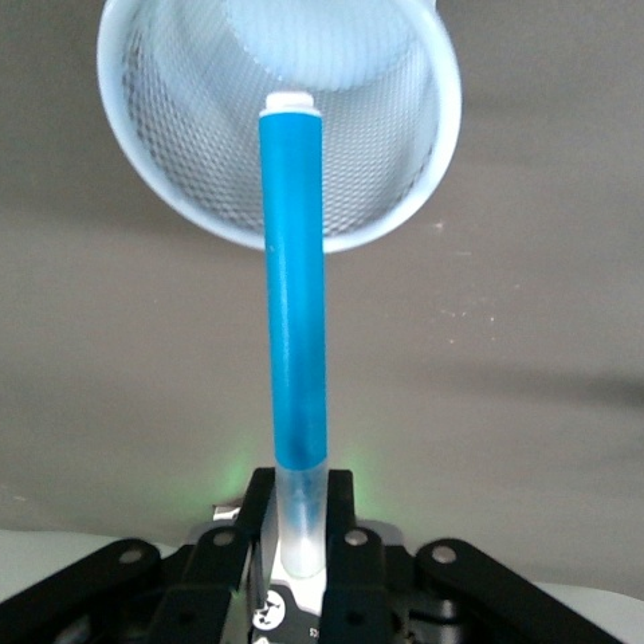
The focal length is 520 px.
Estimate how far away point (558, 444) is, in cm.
45.3
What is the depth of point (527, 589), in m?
0.097
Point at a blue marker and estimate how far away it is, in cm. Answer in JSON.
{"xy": [290, 121], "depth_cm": 11.6}
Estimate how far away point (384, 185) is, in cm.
16.4
